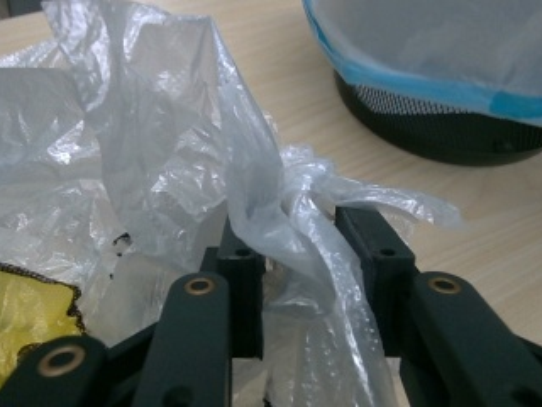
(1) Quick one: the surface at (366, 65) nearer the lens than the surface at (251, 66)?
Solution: yes
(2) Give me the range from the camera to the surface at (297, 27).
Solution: roughly 34.4 centimetres
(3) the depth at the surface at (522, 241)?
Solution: roughly 23.2 centimetres
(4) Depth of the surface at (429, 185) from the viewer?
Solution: roughly 25.3 centimetres
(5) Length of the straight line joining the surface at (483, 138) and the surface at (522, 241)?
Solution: roughly 7.3 centimetres
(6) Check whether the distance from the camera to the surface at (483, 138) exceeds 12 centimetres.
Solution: yes
